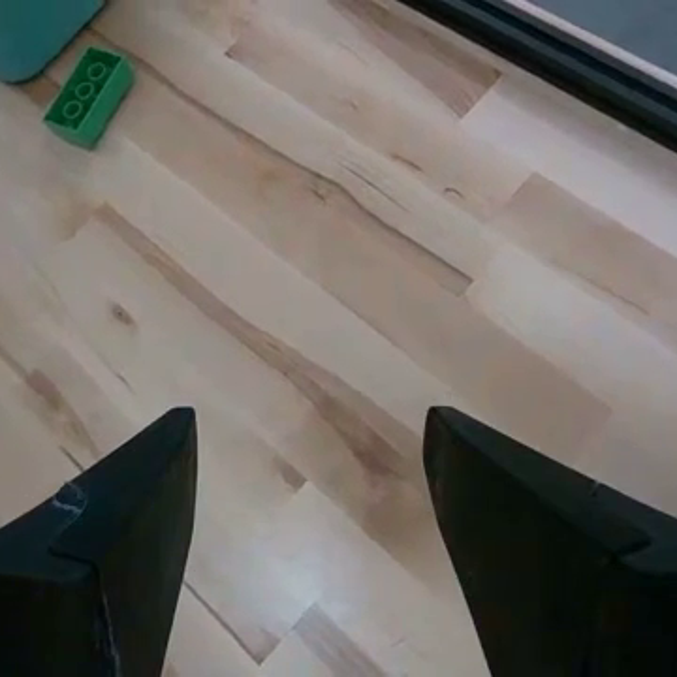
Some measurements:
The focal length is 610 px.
Which vertical line of a 3x3 composition grid lies closer to the teal bin @ (x=14, y=34): left or right?
Left.
Is the green block @ (x=85, y=106) closer to the image's left edge than to its right edge?
Yes.
